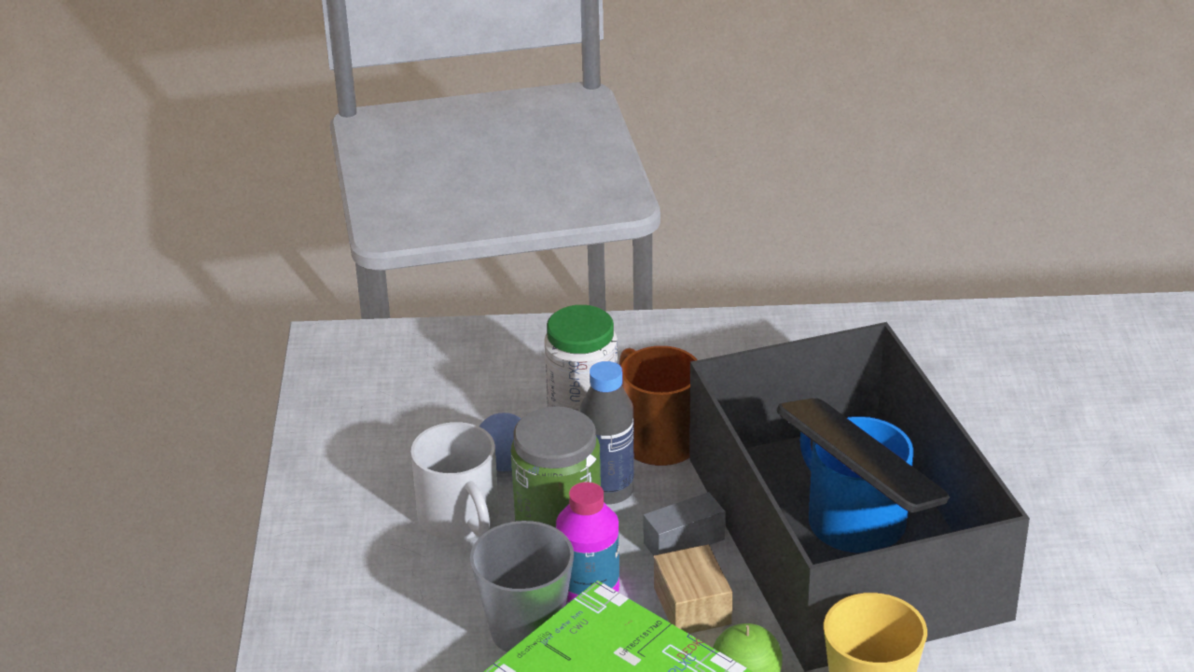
Looking through the camera, the cup @ (520, 567) is about 1.8 m away.
The bottle @ (590, 539) appears at a camera distance of 1.8 m.
The distance of the cup @ (520, 567) from the phone @ (863, 454) is about 0.3 m.
The camera sees the surface at (631, 87) at a depth of 4.1 m.
Along the camera's viewing axis, the jar @ (551, 461) is 1.8 m out.
The camera is separated from the surface at (547, 13) by 3.1 m.
The camera sees the phone @ (863, 454) at a depth of 1.8 m.
Comparing the surface at (1030, 0) with the surface at (450, 443), the nearer to the camera is the surface at (450, 443).
